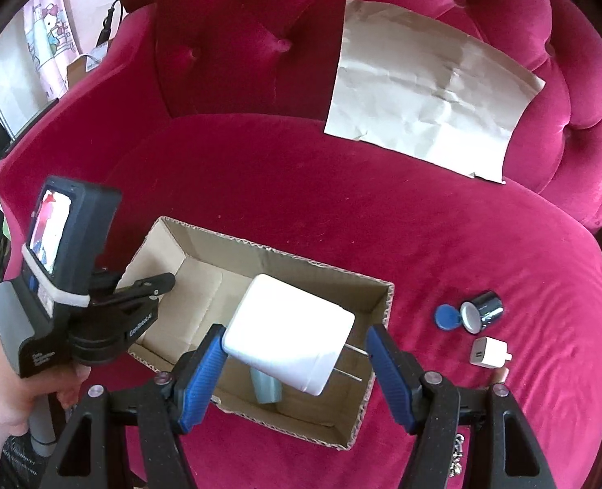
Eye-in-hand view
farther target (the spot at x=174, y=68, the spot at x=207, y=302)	the spot at x=174, y=68
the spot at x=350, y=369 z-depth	0.194m
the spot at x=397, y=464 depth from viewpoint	0.149m
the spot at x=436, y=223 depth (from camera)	0.272m
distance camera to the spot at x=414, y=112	0.321m
